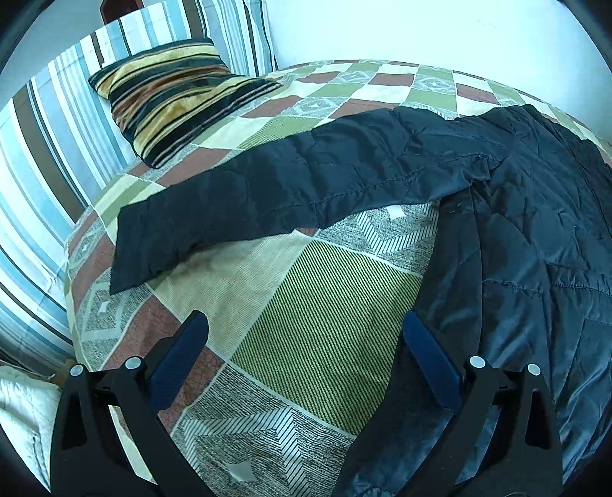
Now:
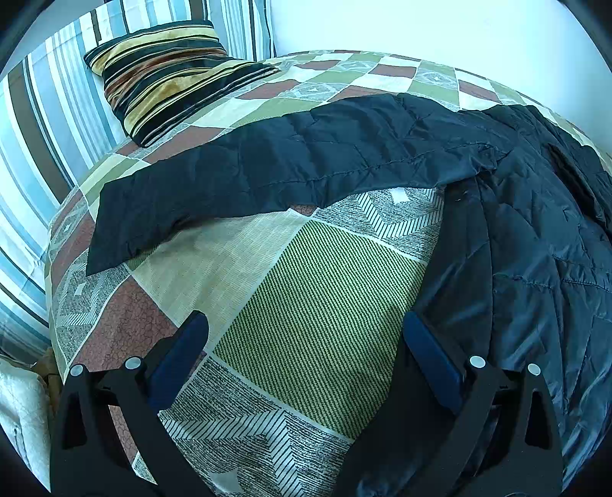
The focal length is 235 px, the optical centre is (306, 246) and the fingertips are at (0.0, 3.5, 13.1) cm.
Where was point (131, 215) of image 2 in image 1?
[149, 238]
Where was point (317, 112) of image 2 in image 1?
[317, 132]
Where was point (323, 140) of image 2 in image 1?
[323, 162]
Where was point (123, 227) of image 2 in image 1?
[143, 250]
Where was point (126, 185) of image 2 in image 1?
[142, 210]
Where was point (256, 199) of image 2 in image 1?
[263, 224]
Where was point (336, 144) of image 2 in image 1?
[336, 166]
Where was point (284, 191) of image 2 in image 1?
[288, 215]
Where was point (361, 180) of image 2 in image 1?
[358, 200]
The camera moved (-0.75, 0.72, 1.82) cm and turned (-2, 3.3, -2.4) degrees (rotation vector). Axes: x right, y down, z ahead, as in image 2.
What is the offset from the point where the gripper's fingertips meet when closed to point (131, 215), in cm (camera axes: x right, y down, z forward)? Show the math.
In image 1: (149, 238)
Lens distortion: too large to triangulate
Estimated depth ≈ 16.9 cm
Right of the camera ≈ -15.9 cm
Down from the camera ≈ -2.8 cm
Offset = (right, down, depth) - fingertips = (-15.9, -2.8, 16.9) - (0.0, 3.5, 13.1) = (-15.9, -6.3, 3.8) cm
Between the fingers? no
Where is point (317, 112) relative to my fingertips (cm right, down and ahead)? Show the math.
In image 1: (317, 132)
Lens distortion: too large to triangulate
Estimated depth ≈ 22.9 cm
Right of the camera ≈ 1.2 cm
Down from the camera ≈ -14.8 cm
Offset = (right, down, depth) - fingertips = (1.2, -14.8, 22.9) - (0.0, 3.5, 13.1) = (1.2, -18.3, 9.8) cm
Between the fingers? no
